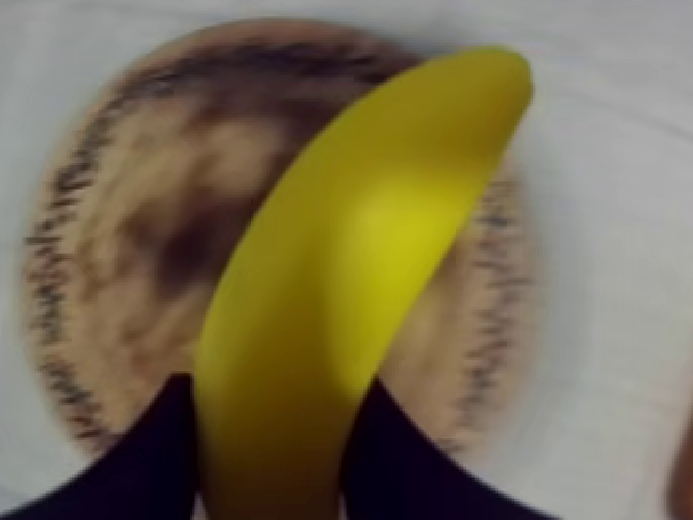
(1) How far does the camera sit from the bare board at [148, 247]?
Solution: ~14.0 inches
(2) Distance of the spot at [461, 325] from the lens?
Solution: ~13.5 inches
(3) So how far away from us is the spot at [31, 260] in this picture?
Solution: ~13.9 inches
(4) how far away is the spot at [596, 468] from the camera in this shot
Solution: ~14.0 inches
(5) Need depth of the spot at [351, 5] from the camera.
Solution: ~13.6 inches
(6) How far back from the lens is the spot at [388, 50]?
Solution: ~13.1 inches
